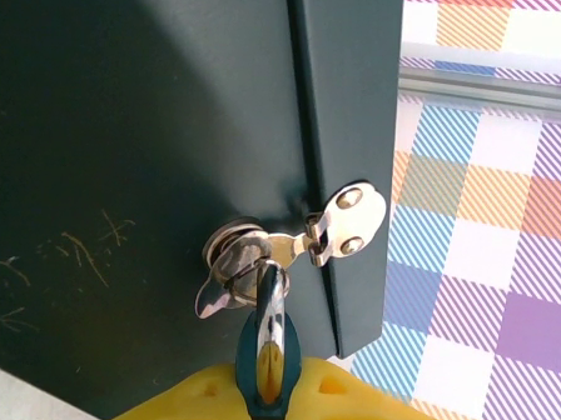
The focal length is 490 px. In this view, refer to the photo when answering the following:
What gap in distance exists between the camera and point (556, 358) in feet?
2.099

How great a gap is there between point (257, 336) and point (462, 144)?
2.483 ft

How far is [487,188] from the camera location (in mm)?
735

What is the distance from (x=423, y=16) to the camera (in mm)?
674

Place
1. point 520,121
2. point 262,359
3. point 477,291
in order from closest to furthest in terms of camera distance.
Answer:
1. point 262,359
2. point 477,291
3. point 520,121

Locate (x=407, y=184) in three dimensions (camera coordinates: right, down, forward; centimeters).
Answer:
(19.6, -4.0, 76.8)

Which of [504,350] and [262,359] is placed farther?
[504,350]

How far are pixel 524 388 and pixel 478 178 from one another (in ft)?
0.974

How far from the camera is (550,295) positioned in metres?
0.666

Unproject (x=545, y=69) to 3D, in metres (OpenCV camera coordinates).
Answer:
(0.374, -0.199, 0.701)

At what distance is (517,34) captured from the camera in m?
0.653

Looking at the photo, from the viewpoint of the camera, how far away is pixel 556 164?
0.720 meters

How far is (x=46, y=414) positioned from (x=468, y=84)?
0.725 m

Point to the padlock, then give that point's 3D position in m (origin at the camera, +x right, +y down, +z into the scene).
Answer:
[269,329], at (-0.002, 0.018, 0.076)

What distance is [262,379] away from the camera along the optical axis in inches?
3.01

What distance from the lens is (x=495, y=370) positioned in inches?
25.70

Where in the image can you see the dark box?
(97, 94)

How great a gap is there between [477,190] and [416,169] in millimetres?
95
